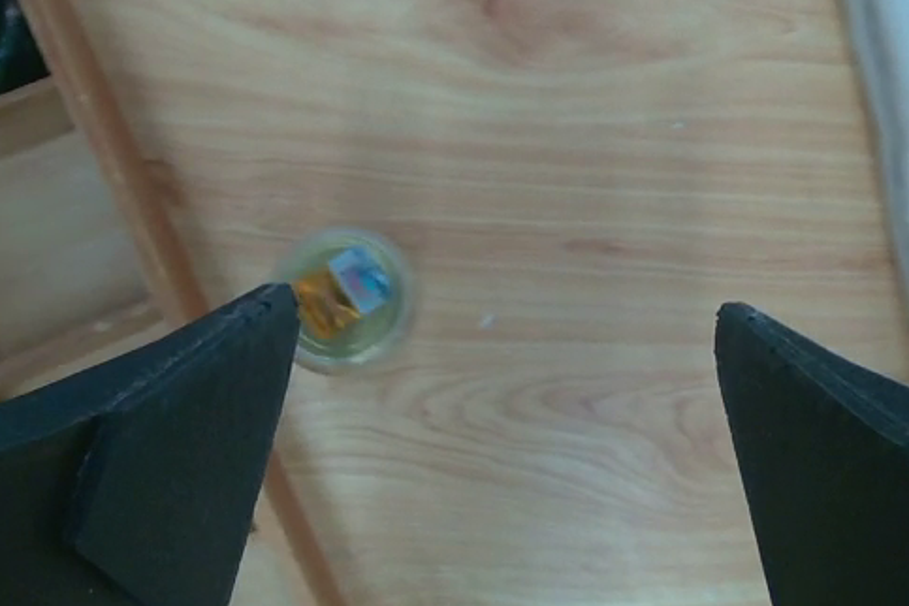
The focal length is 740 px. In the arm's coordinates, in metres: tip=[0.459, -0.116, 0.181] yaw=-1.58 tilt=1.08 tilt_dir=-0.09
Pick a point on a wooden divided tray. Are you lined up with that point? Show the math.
Wooden divided tray: at (40, 262)
Going straight down, the gripper lands at: (446, 341)
Offset right in the picture ≈ -0.159 m
Offset up in the picture ≈ 0.025 m
Picture right, in the arm's axes = (cos(yaw), sin(yaw)) = (cos(-1.58), sin(-1.58)) = (-0.009, -1.000)
Picture up, in the arm's axes = (-sin(yaw), cos(yaw)) = (1.000, -0.009)
Move = offset right × picture right + offset up × picture up = -0.159 × (-0.009, -1.000) + 0.025 × (1.000, -0.009) = (0.026, 0.159) m
New position = tip + move = (0.459, -0.116) + (0.026, 0.159) = (0.485, 0.043) m
Length of the move = √(0.026² + 0.159²) = 0.161 m
Lined up (within 0.02 m)? 0.161 ≥ 0.02, so no
